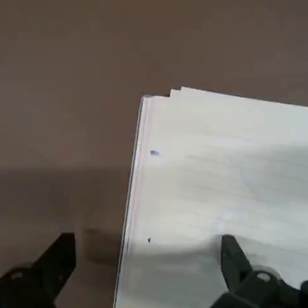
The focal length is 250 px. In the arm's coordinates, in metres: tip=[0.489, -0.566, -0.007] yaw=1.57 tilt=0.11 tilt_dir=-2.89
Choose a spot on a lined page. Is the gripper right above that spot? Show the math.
Lined page: at (246, 187)
Spot straight below the gripper: (149, 238)
Offset right in the picture ≈ 0.057 m
Offset up in the picture ≈ 0.034 m
Picture right, in the arm's axes = (cos(yaw), sin(yaw)) = (cos(1.57), sin(1.57)) = (0.001, 1.000)
Picture up, in the arm's axes = (-sin(yaw), cos(yaw)) = (-1.000, 0.001)
Move = offset right × picture right + offset up × picture up = 0.057 × (0.001, 1.000) + 0.034 × (-1.000, 0.001) = (-0.034, 0.057) m
Target = tip + move = (0.489, -0.566) + (-0.034, 0.057) = (0.455, -0.509) m
Length of the move = √((-0.034)² + 0.057²) = 0.066 m
Lined up (within 0.02 m)? 0.066 ≥ 0.02, so no
